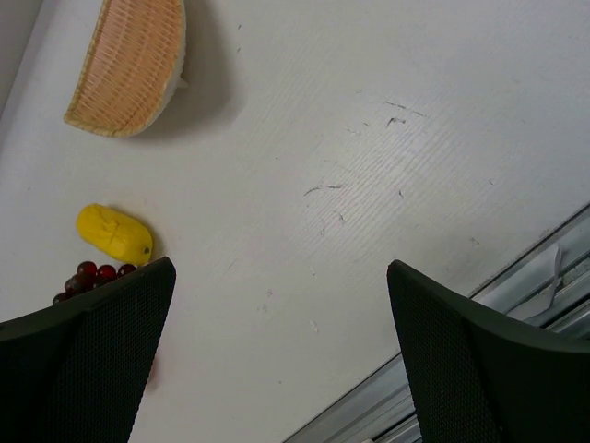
**Question:** Estimate depth: point (489, 419). I need it in m. Answer in JSON.
**Answer:** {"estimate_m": 0.072}

**Question:** What depth would a depth sensor at the camera report for point (271, 276) (m)? Answer in JSON.
**Answer:** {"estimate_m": 0.329}

**Question:** Judging by depth only, is point (530, 294) nearer to the viewer than point (45, 428)? Answer in JSON.
**Answer:** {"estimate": false}

**Question:** What's the length of the vector from point (460, 292) to point (8, 284) (m)? Answer in JSON.
**Answer:** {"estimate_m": 0.718}

**Question:** Point (312, 65) — depth (m)? Answer in JSON.
**Answer:** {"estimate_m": 0.303}

**Question:** point (8, 284) further from lens than point (460, 292)
Answer in JSON.
**Answer:** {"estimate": true}

**Question:** How far is point (489, 419) away from point (45, 428) (m)? Answer in JSON.
**Answer:** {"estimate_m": 0.094}

